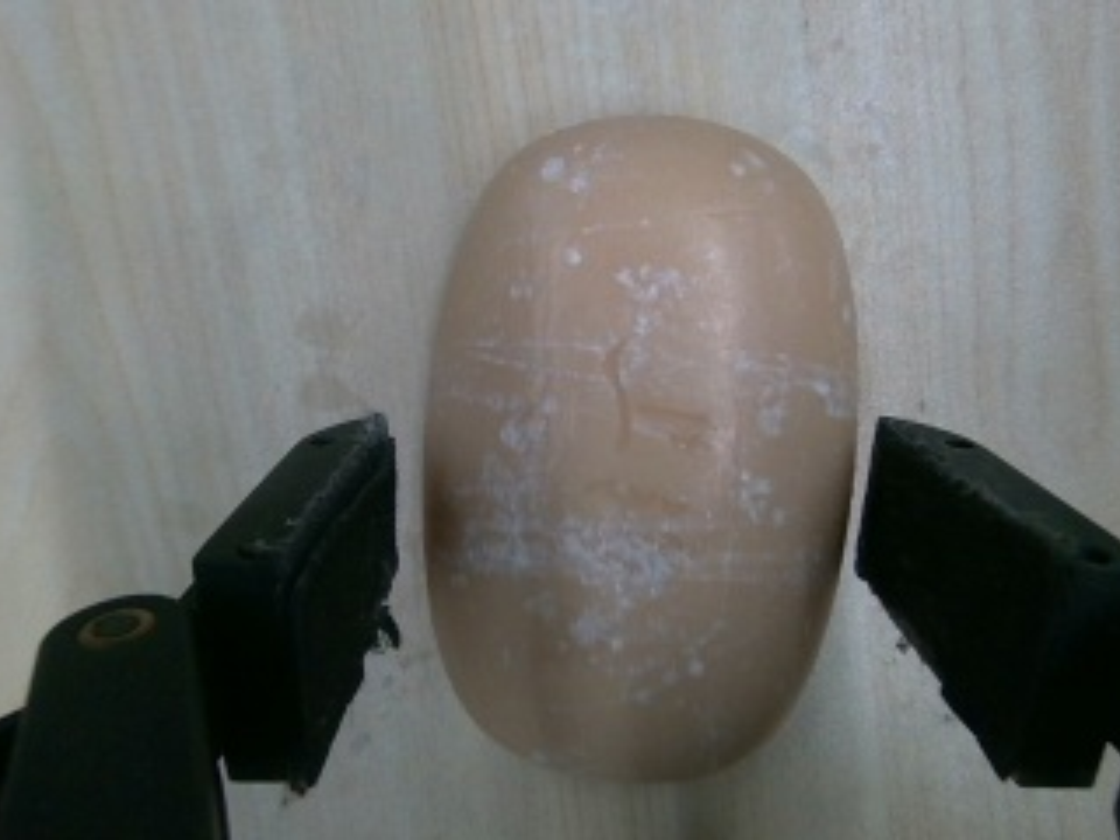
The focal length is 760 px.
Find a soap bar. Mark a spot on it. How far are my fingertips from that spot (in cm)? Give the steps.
Where the fingertips would meet: at (628, 470), depth ≈ 11.4 cm
Soap bar: at (642, 407), depth ≈ 9.3 cm
Ahead = object depth − fingertip depth = 9.3 − 11.4 = -2.1 cm
Right of the fingertips ≈ 0.0 cm
Down from the fingertips ≈ -0.9 cm
Straight-line distance = √(ahead² + right² + down²) = √((-2.1)² + 0.0² + (-0.9)²) = 2.3 cm
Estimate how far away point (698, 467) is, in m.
0.09
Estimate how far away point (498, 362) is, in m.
0.10
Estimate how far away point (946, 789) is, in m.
0.12
